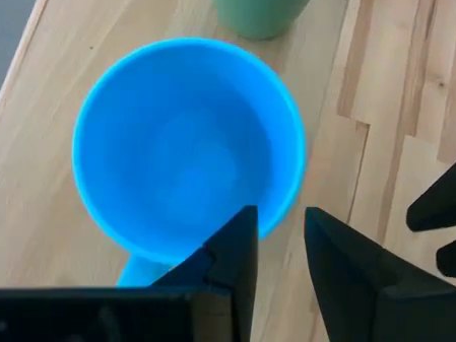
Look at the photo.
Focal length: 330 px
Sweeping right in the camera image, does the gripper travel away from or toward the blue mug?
Away from.
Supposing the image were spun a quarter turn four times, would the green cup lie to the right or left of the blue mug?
Right.
